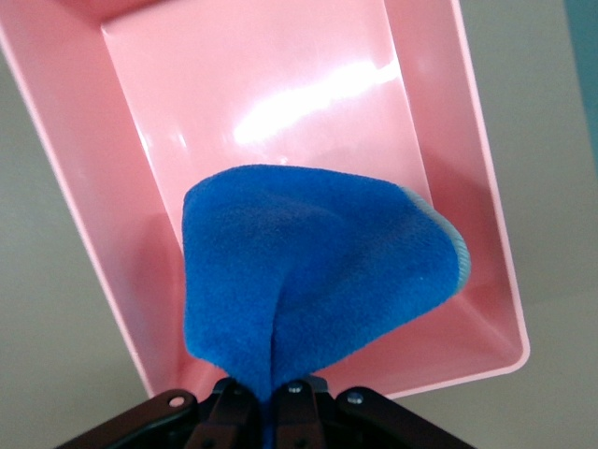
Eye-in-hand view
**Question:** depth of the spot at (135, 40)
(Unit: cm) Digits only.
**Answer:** 28

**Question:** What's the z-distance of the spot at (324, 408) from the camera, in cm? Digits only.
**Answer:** 11

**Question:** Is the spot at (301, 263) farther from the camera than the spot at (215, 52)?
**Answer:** No

